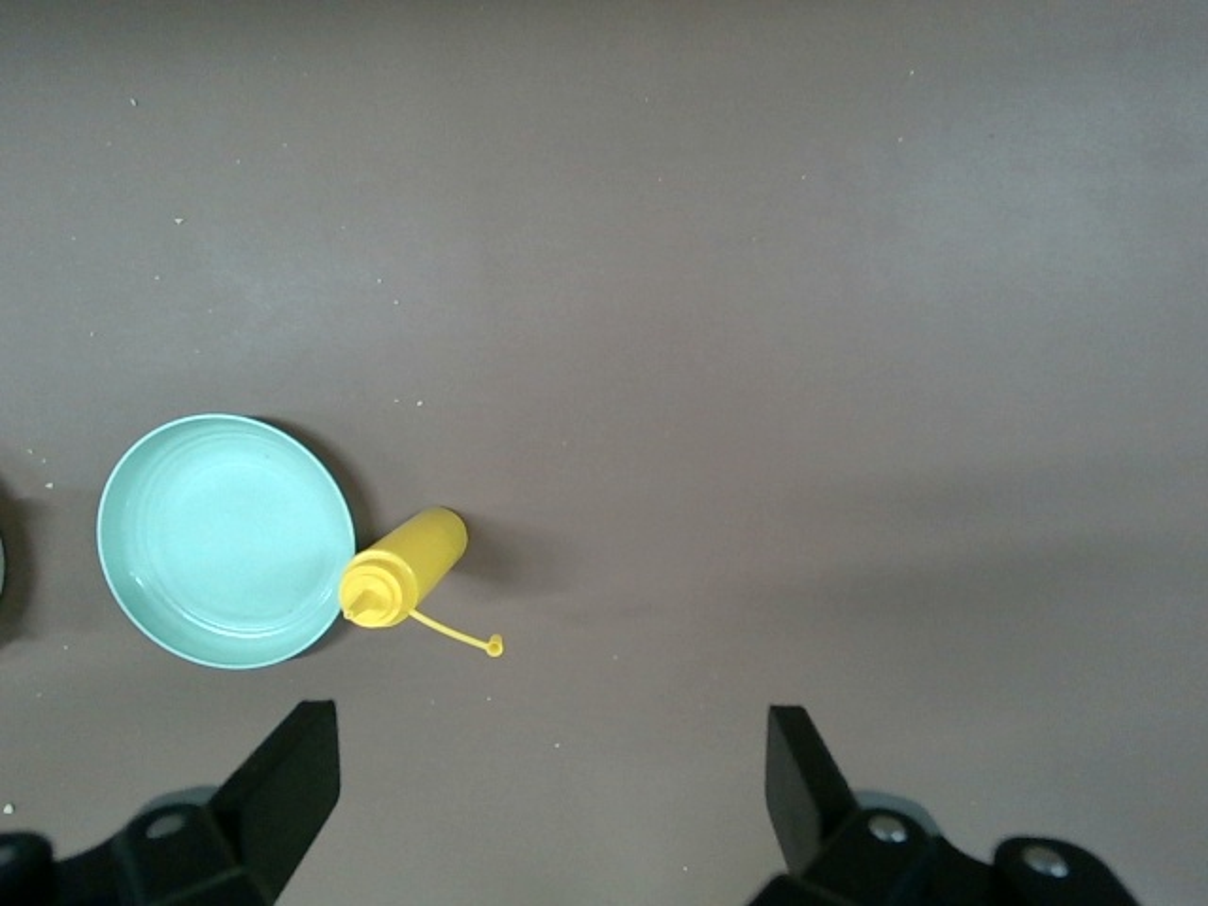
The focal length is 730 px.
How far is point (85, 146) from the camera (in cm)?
53.5
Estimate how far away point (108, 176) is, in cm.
53.7
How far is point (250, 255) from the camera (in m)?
0.543
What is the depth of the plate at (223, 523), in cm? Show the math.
Actual span ≈ 19.7 cm
Opposite edges: (192, 659), (254, 420)
Apparent span = √((254 - 192)² + (659 - 420)²) = 247 px
Depth = focal length × actual span / apparent span = 730 × 19.7 / 247 = 58.2 cm
